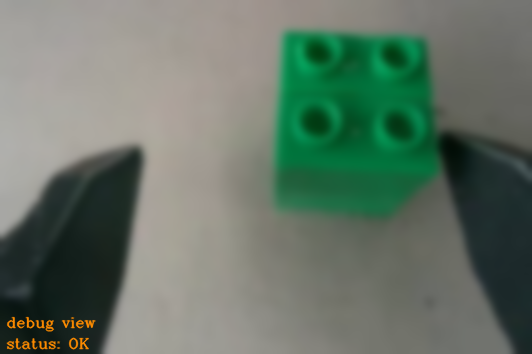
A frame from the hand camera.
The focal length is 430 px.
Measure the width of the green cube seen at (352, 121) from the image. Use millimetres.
31 millimeters.
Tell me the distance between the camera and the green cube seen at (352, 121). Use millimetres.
87 millimeters.
